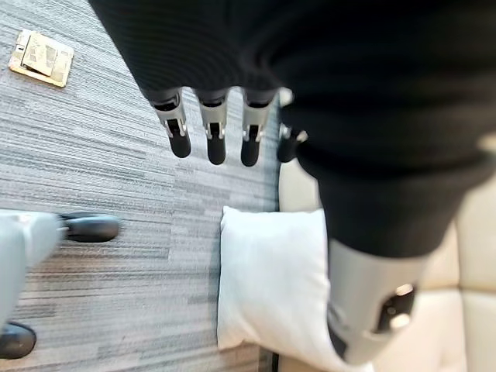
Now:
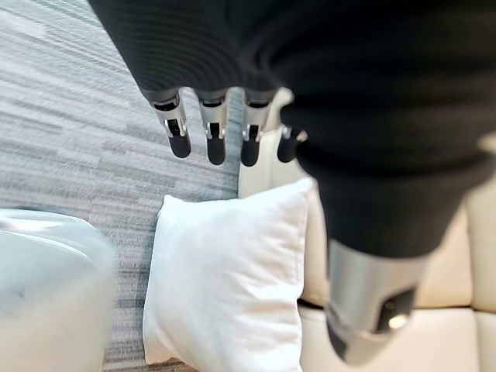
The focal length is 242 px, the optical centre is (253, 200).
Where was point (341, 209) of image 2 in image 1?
on the gripper
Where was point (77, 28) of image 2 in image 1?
hidden
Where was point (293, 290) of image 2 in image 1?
hidden
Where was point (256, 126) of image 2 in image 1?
on the gripper
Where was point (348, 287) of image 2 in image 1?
on the gripper
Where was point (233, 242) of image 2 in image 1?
[305, 246]
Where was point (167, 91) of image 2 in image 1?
on the gripper
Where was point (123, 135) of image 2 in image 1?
[190, 157]
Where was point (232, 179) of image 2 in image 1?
[270, 189]
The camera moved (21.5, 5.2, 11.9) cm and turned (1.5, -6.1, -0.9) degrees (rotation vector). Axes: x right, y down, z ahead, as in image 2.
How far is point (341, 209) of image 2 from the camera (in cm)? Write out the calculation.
In image 1: it moves with the camera, so can't triangulate
Depth by eye ≈ 5.5 cm
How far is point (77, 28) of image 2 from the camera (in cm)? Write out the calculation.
In image 1: hidden, so can't triangulate
Depth by eye ≈ 56.9 cm
